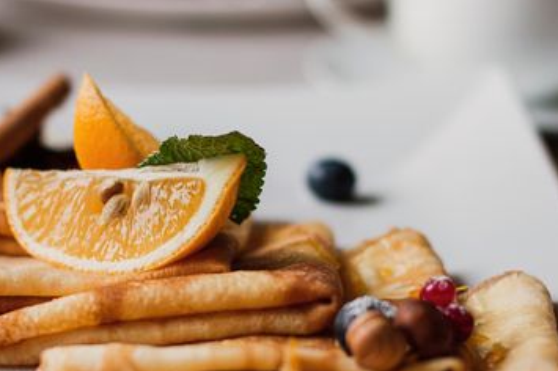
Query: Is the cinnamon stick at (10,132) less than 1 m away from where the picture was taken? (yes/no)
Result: Yes.
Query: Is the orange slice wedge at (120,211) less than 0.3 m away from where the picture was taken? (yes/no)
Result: No.
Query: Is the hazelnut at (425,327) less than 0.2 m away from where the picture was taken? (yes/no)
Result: No.
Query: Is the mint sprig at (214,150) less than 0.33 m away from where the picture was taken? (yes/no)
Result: No.
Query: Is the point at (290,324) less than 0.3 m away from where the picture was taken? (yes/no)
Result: No.
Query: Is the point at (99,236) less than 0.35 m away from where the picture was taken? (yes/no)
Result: No.
